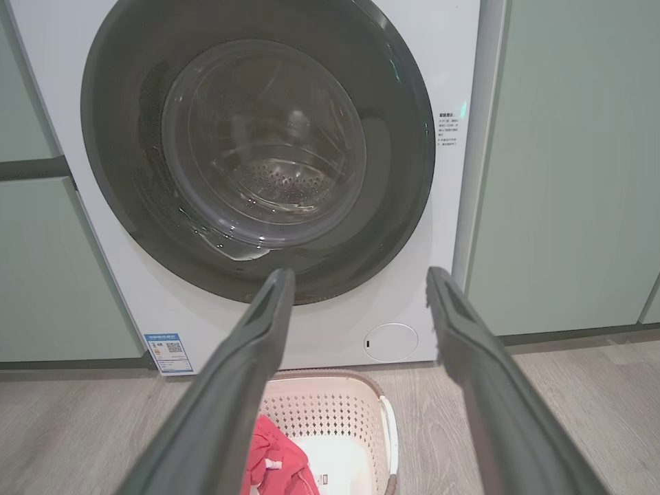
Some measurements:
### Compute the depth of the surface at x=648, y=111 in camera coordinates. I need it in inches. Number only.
17.8

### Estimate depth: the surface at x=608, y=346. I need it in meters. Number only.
0.731

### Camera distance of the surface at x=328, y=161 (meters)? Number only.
0.529

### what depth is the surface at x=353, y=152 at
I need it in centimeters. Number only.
50.7

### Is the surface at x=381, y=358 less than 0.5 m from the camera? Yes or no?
no

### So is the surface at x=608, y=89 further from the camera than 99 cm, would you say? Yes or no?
no

